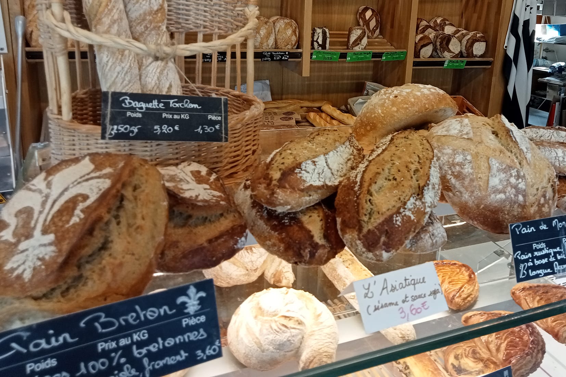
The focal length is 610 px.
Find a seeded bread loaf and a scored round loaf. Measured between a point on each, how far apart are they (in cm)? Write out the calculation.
Seeded bread loaf: at (305, 170), depth ≈ 89.2 cm
Scored round loaf: at (492, 172), depth ≈ 95.2 cm
Offset across the image ≈ 28.8 cm
Depth offset = 95.2 - 89.2 = 6.0 cm
Straight-line distance = sqrt(offset across the image^2 + depth offset^2) = sqrt(28.8^2 + 6.0^2) = 29.4 cm
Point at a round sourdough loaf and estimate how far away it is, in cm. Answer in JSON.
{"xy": [389, 196], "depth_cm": 85.2}
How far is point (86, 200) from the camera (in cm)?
75.9
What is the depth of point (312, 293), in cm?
98.4
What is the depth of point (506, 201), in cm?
94.7
